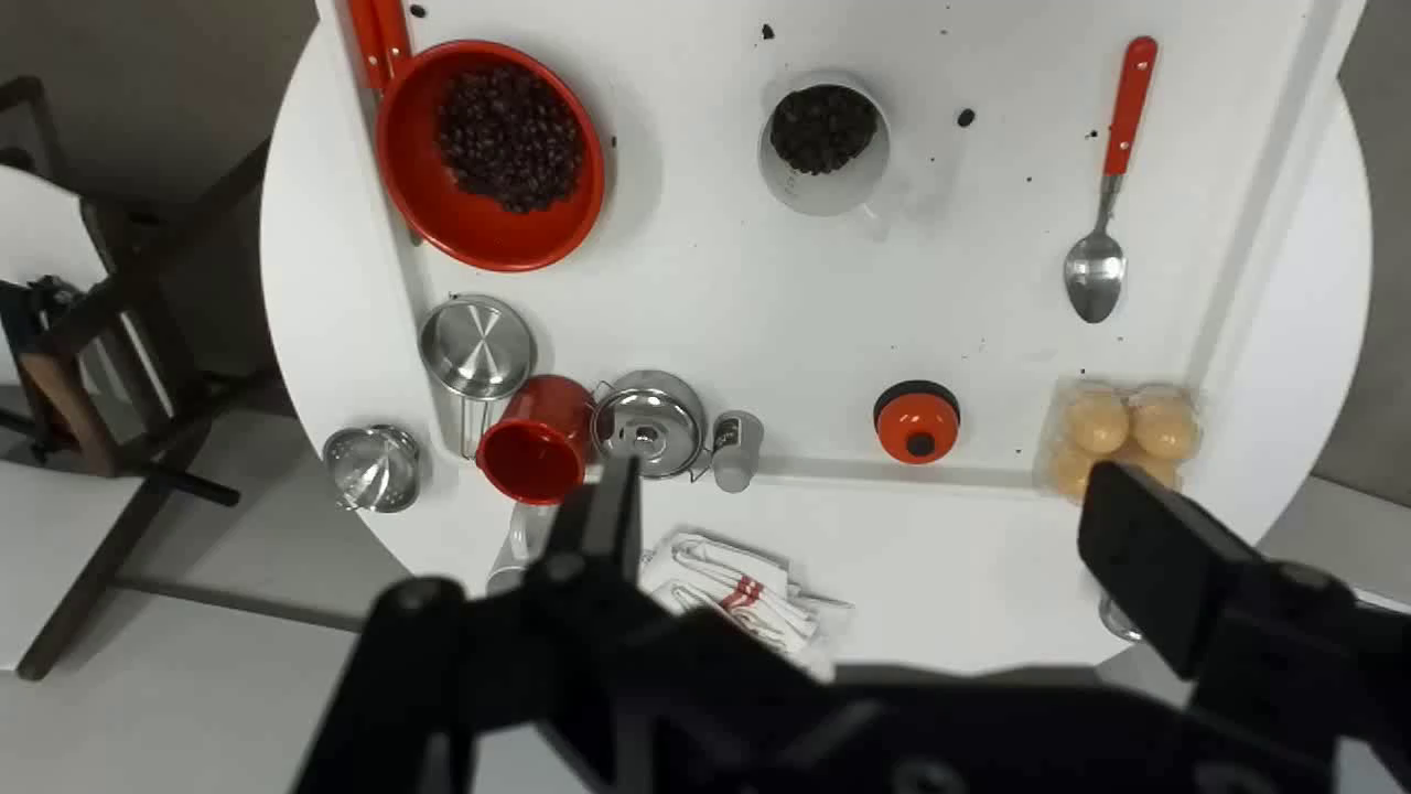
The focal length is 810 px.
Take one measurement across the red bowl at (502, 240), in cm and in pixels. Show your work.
Actual size ≈ 16.9 cm
Opposite edges: (385, 95), (595, 216)
Apparent size = √((595 - 385)² + (216 - 95)²) = 242 px
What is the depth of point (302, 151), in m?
0.66
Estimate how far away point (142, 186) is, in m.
1.68
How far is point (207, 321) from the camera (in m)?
1.79
